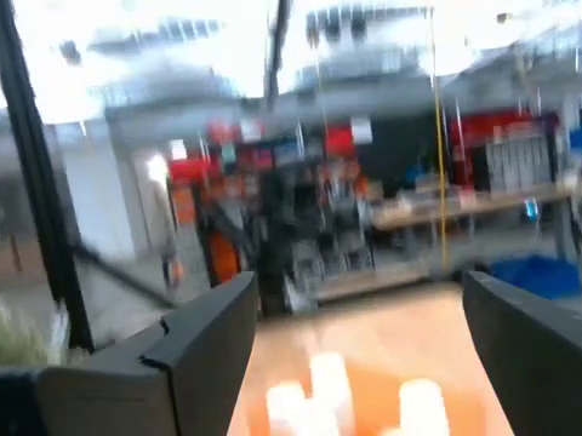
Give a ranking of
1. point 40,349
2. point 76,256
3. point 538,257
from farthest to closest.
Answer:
point 538,257 → point 76,256 → point 40,349

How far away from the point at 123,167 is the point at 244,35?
228.6 centimetres

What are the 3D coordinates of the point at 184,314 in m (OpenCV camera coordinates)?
(-0.021, 0.019, 0.080)

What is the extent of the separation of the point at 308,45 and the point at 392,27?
0.882 metres

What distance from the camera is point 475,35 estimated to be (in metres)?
3.898

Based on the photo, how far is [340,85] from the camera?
4.146 meters

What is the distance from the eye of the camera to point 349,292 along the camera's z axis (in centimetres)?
84.4

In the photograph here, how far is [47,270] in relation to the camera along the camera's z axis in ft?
2.364

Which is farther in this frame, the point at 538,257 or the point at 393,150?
the point at 393,150

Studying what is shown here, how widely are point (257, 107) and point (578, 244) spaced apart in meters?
3.423

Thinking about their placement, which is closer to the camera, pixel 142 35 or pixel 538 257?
pixel 538 257

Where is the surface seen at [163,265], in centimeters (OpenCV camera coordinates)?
(-158.4, 59.8, 502.9)

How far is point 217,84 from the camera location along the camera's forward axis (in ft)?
13.759

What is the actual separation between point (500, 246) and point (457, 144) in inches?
46.66

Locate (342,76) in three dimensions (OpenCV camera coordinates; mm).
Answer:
(554, -1500, 4129)

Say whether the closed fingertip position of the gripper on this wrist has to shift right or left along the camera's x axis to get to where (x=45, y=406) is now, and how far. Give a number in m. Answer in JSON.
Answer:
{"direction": "left", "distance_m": 0.042}

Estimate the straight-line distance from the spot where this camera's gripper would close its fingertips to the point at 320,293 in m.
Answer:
0.772

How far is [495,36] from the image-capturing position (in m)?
3.879

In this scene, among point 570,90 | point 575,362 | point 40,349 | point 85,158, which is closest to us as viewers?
point 575,362

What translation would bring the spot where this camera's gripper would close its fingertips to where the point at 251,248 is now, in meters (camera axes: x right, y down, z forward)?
(-0.091, 0.039, 0.638)

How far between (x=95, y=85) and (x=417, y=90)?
11.181ft

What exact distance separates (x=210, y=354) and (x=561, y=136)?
11.853 ft

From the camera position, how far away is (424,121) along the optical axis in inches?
165.43

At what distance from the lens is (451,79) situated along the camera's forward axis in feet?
13.258

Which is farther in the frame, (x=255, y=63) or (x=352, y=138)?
(x=255, y=63)

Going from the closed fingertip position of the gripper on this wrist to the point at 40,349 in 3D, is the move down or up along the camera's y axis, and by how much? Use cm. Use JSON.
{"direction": "down", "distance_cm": 7.7}

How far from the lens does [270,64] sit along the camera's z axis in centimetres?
399.8
